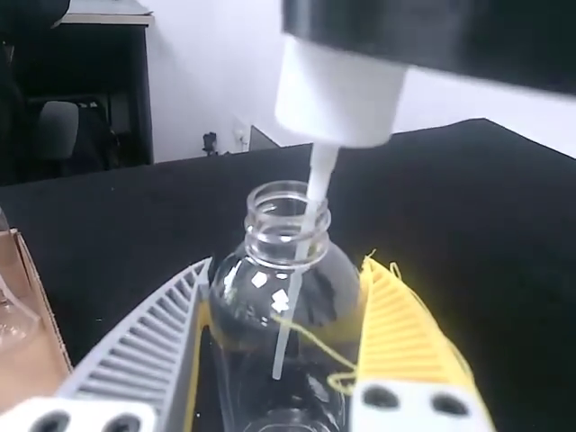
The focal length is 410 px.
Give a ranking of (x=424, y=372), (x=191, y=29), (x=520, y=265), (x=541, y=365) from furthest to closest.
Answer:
(x=191, y=29)
(x=520, y=265)
(x=541, y=365)
(x=424, y=372)

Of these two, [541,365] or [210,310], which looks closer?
[210,310]

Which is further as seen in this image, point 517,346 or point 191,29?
point 191,29

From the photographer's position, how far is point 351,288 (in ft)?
0.381

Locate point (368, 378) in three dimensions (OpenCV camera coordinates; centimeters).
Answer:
(1.7, 3.4, 8.5)

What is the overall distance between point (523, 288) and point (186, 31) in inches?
58.77

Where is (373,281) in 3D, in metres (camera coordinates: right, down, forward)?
(0.025, 0.019, 0.117)

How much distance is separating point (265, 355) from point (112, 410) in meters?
0.045

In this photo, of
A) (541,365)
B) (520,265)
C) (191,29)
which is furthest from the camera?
(191,29)

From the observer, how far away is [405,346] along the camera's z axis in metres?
0.093

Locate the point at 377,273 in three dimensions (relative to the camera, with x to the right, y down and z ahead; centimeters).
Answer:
(2.6, 1.7, 12.0)

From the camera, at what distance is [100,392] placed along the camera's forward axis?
0.081m

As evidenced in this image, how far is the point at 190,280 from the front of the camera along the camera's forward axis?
0.393ft

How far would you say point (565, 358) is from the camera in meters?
0.328

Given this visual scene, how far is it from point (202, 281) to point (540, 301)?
0.402 metres

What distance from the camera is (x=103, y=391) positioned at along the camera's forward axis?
8.1cm

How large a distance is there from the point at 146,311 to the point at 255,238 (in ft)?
0.109

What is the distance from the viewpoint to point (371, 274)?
120mm

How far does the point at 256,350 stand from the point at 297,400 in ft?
0.070

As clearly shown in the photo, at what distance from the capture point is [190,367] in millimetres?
96

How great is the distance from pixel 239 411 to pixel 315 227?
0.062 m

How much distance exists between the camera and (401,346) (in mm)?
93

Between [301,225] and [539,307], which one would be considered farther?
[539,307]
